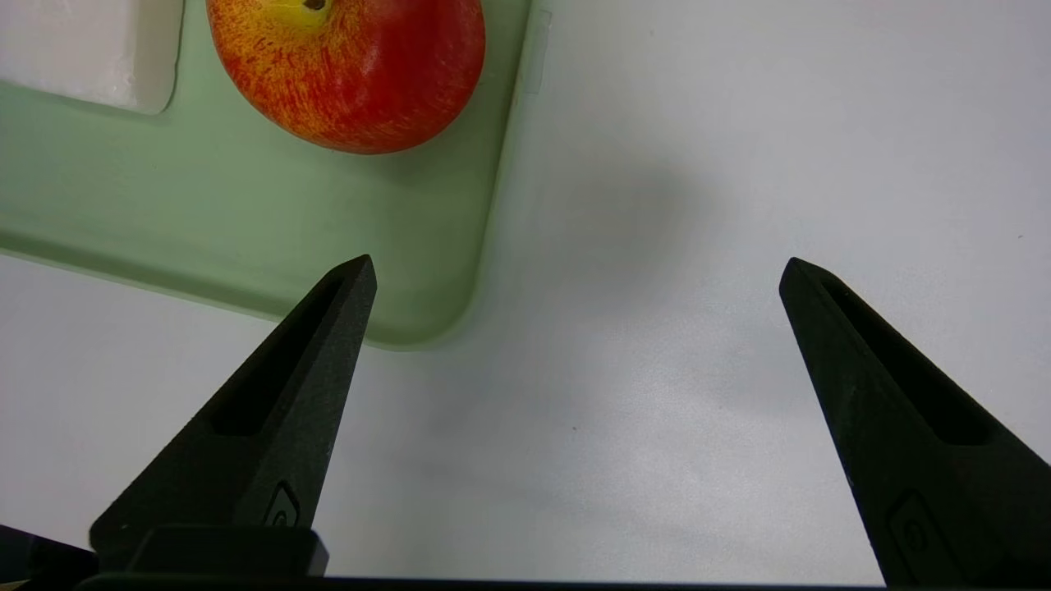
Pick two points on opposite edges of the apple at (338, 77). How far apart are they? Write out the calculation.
Actual size ≈ 7.4 cm
Edge pixels: (231, 77), (479, 77)
Apparent size = 479 - 231 = 248 px
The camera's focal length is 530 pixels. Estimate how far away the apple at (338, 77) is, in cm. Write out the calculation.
Depth = focal length * actual size / apparent size = 530 * 7.4 / 248 = 15.8 cm
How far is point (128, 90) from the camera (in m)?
0.20
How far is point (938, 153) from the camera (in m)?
0.19
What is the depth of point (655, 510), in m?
0.22
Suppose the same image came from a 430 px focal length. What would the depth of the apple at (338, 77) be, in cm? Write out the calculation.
Depth = focal length * actual size / apparent size = 430 * 7.4 / 248 = 12.8 cm
